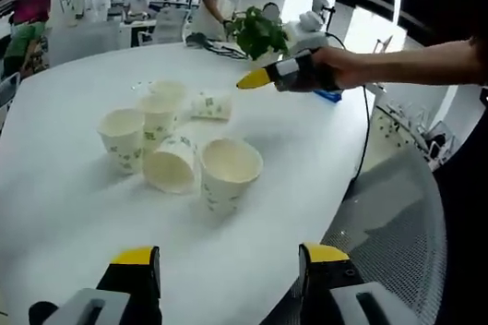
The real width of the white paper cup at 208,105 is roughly 5.3 cm.
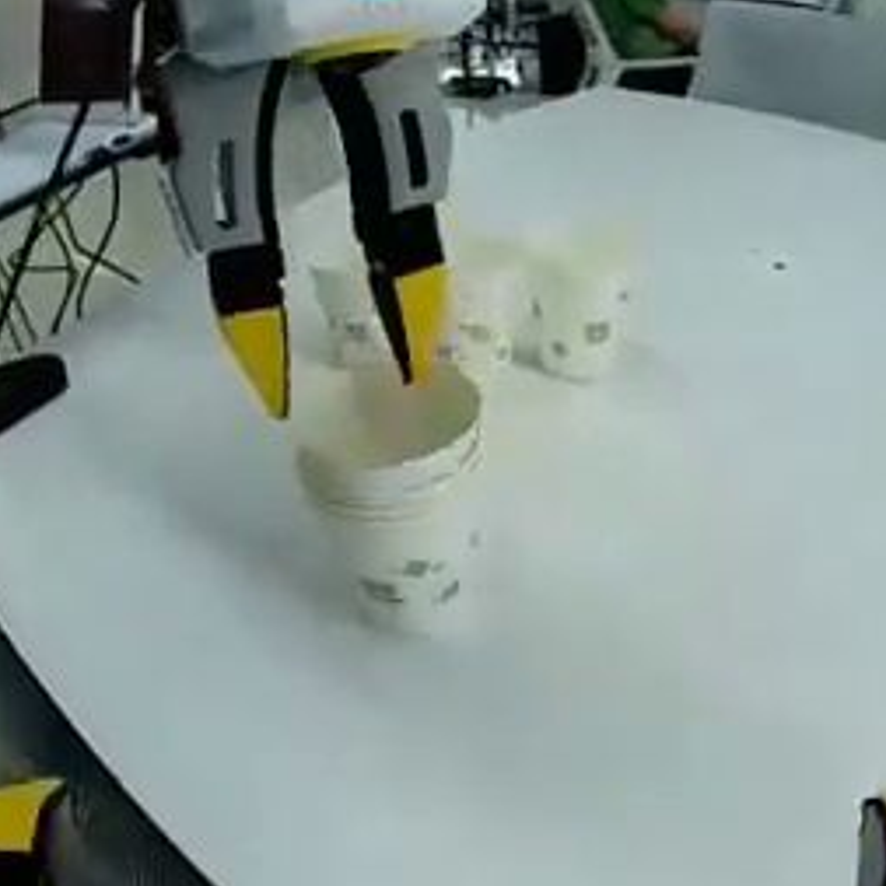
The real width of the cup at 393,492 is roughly 6.1 cm.
